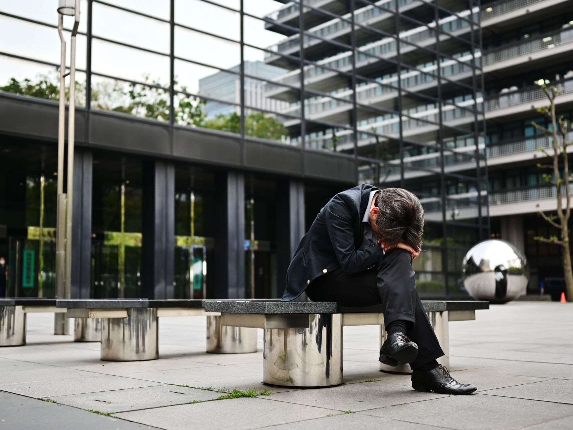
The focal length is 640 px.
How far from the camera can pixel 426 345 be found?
4127mm

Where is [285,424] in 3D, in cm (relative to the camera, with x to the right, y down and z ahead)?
(0, 105, 324)

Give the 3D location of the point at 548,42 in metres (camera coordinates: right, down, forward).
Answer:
(15.82, -10.40, 38.56)

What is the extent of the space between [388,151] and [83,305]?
2128cm

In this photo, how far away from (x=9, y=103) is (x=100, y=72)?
2857mm

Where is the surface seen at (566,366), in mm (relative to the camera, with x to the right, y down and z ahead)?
(2458, 1326, 5608)

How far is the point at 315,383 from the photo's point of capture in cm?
444

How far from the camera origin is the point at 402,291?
4.09m

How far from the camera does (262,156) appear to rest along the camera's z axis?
70.9 ft

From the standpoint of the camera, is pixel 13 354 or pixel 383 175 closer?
pixel 13 354

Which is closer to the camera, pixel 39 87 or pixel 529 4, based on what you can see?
pixel 39 87

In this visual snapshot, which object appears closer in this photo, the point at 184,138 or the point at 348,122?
the point at 184,138

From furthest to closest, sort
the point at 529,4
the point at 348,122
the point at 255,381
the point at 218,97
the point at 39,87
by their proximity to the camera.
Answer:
1. the point at 529,4
2. the point at 348,122
3. the point at 218,97
4. the point at 39,87
5. the point at 255,381

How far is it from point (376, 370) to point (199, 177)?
57.3ft

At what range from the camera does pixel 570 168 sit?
39560mm

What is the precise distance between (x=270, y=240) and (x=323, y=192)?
334cm

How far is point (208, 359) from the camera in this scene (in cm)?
673

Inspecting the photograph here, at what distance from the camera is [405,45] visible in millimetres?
28259

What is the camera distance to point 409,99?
2774 centimetres

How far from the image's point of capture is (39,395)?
14.1 ft

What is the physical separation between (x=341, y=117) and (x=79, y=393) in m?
21.1

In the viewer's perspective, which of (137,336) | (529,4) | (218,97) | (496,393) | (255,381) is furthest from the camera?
(529,4)

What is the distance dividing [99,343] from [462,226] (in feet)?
77.0
